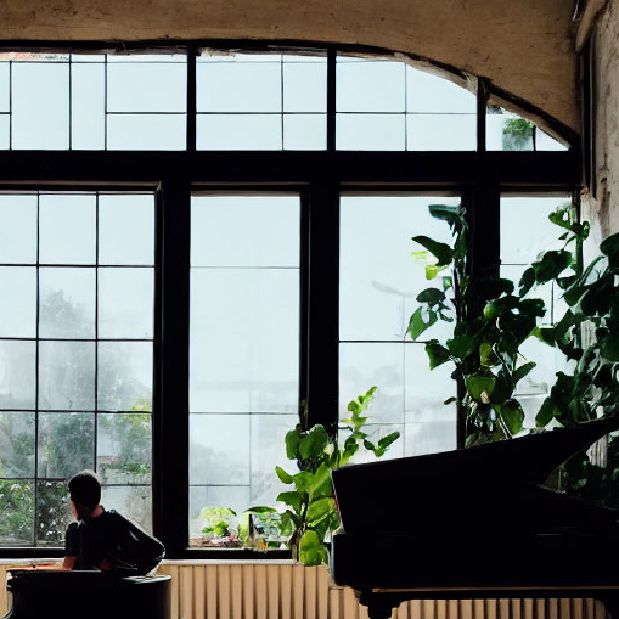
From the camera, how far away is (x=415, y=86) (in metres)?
6.80

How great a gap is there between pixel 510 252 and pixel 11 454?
10.8 feet

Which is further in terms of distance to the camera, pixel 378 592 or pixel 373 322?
pixel 373 322

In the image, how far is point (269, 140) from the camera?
6.72 meters

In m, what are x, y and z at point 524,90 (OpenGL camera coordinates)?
(1.31, 1.33, -6.70)

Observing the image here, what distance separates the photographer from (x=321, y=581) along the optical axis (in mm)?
6319

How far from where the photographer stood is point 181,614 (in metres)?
6.27

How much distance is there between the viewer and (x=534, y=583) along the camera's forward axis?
4.92 m

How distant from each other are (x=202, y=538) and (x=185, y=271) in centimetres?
163

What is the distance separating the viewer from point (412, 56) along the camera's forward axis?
22.1 feet

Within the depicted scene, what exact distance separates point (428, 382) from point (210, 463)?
1434mm

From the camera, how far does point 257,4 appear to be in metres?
6.67

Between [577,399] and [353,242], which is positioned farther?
[353,242]

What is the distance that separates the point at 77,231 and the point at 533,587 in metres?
3.51

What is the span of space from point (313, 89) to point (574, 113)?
1606mm

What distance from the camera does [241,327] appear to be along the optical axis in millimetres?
6694

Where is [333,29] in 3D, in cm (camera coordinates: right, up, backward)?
(15, 170, -668)

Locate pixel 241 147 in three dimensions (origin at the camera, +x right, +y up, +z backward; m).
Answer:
(-0.42, 0.99, -6.71)

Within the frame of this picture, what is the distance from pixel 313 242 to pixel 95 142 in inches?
57.7

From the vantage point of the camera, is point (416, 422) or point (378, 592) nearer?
point (378, 592)

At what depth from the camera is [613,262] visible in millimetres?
5190
